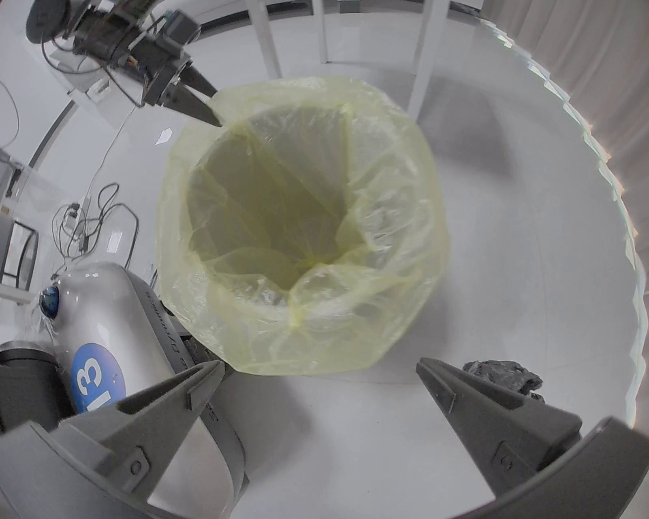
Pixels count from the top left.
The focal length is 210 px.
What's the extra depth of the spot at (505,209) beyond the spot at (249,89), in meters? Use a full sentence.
The camera's distance to the spot at (505,209) is greater than its distance to the spot at (249,89) by 0.214 meters.
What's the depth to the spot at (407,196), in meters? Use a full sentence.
The spot at (407,196) is at a depth of 0.160 meters.
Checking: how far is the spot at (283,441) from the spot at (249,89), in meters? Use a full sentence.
Measured point to point, the spot at (283,441) and the spot at (249,89) are 0.539 meters apart.
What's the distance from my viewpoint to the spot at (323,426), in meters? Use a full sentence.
The distance between the lens and the spot at (323,426) is 0.314 meters.
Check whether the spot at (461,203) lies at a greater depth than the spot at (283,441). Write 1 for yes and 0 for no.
1
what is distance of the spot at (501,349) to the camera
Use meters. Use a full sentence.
The estimated depth of the spot at (501,349) from the camera is 0.320 meters.
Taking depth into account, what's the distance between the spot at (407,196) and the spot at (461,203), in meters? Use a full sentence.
The distance separating the spot at (407,196) and the spot at (461,203) is roughly 0.350 meters.
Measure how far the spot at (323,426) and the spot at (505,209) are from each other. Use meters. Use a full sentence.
The direct distance between the spot at (323,426) and the spot at (505,209) works out to 0.599 meters.
